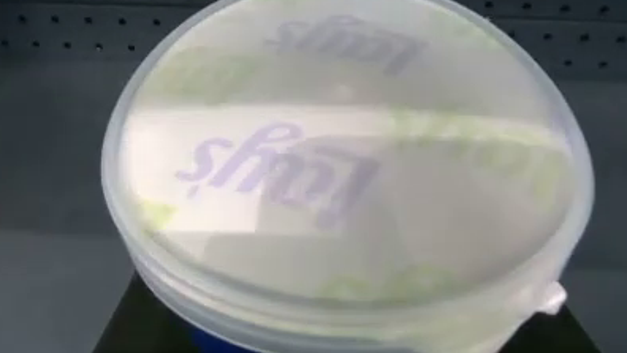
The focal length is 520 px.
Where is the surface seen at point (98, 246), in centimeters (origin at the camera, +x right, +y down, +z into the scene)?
(-12.4, 4.1, 29.8)

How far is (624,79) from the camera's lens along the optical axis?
1.312ft

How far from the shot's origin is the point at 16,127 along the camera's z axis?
350 millimetres

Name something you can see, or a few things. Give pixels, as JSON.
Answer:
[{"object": "lid", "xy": [345, 168]}]

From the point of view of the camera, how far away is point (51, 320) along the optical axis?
0.884ft

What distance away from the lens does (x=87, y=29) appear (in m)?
0.38

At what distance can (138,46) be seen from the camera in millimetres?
387

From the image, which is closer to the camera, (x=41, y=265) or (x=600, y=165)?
(x=41, y=265)

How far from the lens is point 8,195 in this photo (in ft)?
1.03

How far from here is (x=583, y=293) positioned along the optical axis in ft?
0.98

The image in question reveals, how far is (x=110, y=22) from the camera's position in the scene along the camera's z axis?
1.214 feet

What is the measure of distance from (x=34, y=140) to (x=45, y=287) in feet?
0.38

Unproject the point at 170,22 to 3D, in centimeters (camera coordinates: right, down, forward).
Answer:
(-10.4, -11.2, 37.1)

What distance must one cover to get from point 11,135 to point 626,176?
1.345 feet

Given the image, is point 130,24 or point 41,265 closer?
point 41,265

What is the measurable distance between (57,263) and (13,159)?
0.09 meters

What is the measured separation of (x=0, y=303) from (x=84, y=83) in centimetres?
17.5
